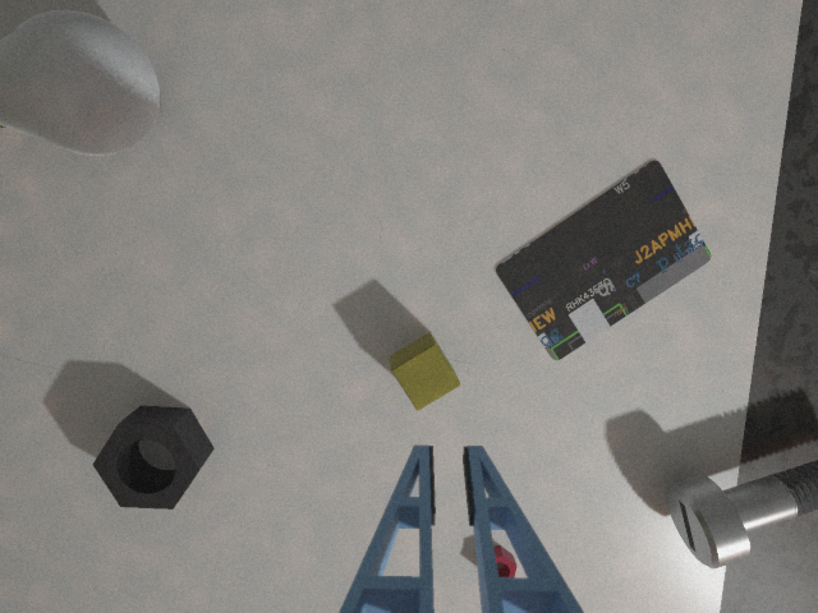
<question>Gripper needs to go left or right to reach the bolt? Answer in JSON.</question>
<answer>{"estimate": "right"}</answer>
<question>What move in the plane perpendicular to the gripper's axis makes the tool tip face the nut at pixel (141, 475) head-on, in meters? Answer in JSON. Use signs: + is left and down.</question>
<answer>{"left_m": 0.132, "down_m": 0.068}</answer>
<question>If the jaws kept going straight ahead, would they pass within 0.05 meters of the cube? Answer in JSON.</question>
<answer>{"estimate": true}</answer>
<question>how to center the jaws on the card? left or right, up or down, how much
I need it in meters. Answer in JSON. Count left and down as positive.</question>
<answer>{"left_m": -0.076, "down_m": -0.015}</answer>
<question>what sideways move puts the gripper in line with pixel (352, 235), in meters? Answer in JSON. Use signs: + is left.</question>
<answer>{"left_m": 0.038}</answer>
<question>What's the left-right separation from the fingertips to pixel (768, 256), in meters? Answer in JSON. Positive means left.</question>
<answer>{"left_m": -0.153}</answer>
